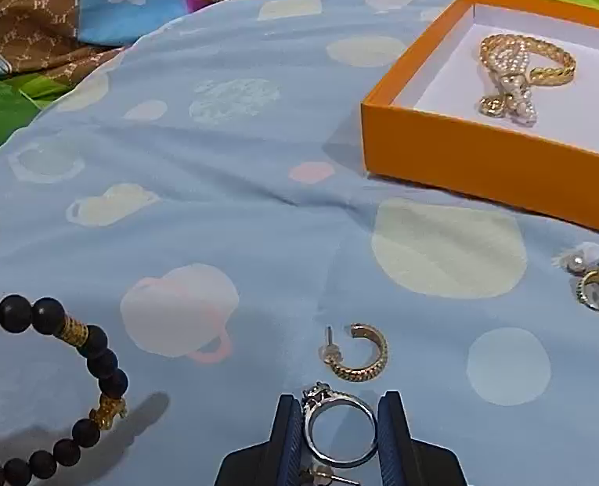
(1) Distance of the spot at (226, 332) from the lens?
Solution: About 15.1 centimeters from the camera.
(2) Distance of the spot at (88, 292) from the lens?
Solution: About 17.4 centimeters from the camera.
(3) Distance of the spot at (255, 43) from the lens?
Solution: About 31.7 centimeters from the camera.
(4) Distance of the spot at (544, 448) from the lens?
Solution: About 10.5 centimeters from the camera.
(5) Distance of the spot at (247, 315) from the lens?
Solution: About 15.4 centimeters from the camera.
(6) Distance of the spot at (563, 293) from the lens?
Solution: About 13.8 centimeters from the camera.
